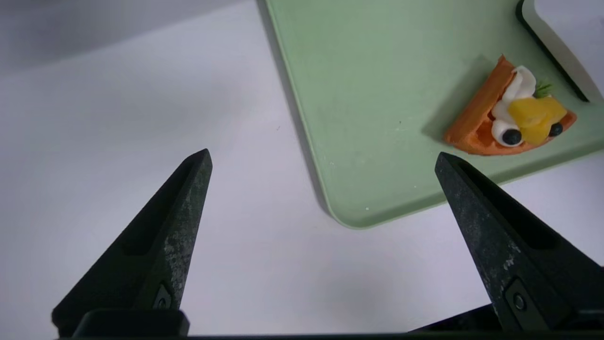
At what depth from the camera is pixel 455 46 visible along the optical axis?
27.3cm

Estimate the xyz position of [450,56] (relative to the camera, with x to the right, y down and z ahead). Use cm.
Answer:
(13.6, -10.5, 27.4)

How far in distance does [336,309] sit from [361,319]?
0.106 ft

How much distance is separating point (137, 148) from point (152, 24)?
0.344 feet

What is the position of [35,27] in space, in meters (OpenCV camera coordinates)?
(-0.213, -0.116, 0.242)

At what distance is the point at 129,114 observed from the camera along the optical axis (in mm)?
262

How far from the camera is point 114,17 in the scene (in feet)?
0.81

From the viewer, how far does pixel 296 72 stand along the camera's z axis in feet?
0.87

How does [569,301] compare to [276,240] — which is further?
[276,240]

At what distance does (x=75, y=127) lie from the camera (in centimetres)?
26.0

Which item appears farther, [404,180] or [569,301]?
[404,180]

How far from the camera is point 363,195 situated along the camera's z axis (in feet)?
0.97

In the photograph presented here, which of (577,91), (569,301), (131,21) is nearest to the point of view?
(569,301)

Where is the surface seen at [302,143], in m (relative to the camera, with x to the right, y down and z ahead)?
(0.001, -0.026, 0.280)

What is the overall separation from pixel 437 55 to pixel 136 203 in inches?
12.05

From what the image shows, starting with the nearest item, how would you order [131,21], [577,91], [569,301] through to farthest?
[569,301]
[131,21]
[577,91]

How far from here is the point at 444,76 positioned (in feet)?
0.91

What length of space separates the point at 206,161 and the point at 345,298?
0.26 metres

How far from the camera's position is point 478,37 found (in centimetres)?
27.3

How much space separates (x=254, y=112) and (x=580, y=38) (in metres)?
0.28

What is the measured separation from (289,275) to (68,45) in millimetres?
282

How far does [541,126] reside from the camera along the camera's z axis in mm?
238

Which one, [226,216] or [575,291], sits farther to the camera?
[226,216]
